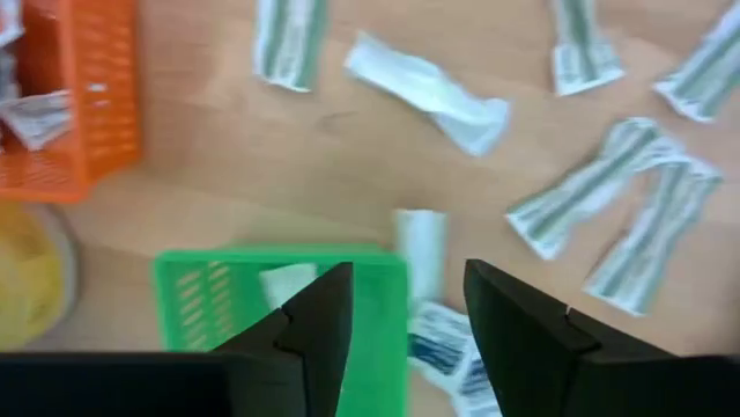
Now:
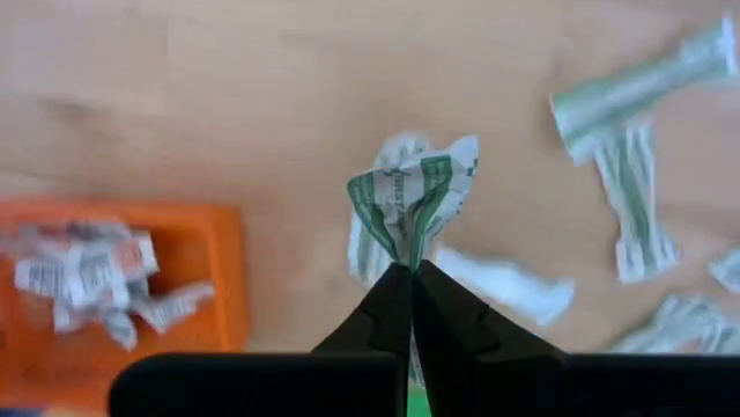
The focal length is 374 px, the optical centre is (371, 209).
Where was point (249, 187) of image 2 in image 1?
out of view
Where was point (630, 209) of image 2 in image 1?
[568, 4]
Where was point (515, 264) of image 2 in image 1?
[443, 82]
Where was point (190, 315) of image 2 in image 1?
[69, 128]
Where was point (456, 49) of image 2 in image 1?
out of view
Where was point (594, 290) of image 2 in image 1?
[532, 113]
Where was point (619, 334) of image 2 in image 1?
[561, 172]
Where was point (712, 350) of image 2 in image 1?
[665, 195]
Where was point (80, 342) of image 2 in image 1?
out of view
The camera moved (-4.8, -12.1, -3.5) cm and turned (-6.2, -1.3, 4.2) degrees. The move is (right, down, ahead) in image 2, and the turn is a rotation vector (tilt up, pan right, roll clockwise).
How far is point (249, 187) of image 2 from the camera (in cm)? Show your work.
In image 1: out of view, so can't triangulate
Depth ≈ 22.0 cm
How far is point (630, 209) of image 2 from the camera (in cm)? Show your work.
In image 1: (568, 4)
Lens distortion: small
With the camera's turn undone = (568, 4) rotated by (6.2, 1.3, -4.2) degrees = (575, -71)
Disparity in y = -71 − 209 = -280 px
Pixels from centre = -71 − 209 = -280 px
Depth = (focal length × move down − pixels from centre × move ahead) / disparity = (374 × (-12.1) − (-280) × (-3.5)) / (-280) = (-4525.4 − 980) / (-280) = -5505.4 / (-280) = 19.7 cm
